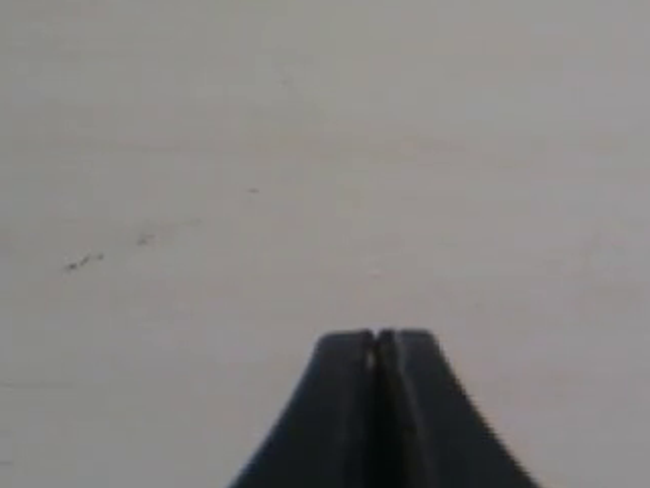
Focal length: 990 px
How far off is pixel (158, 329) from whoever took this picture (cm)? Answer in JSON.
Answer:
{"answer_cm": 35.4}
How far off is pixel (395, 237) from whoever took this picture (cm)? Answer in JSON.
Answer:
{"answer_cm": 40.1}
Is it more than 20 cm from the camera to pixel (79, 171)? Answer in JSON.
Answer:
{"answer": true}
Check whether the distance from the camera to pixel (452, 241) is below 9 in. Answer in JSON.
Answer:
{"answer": false}
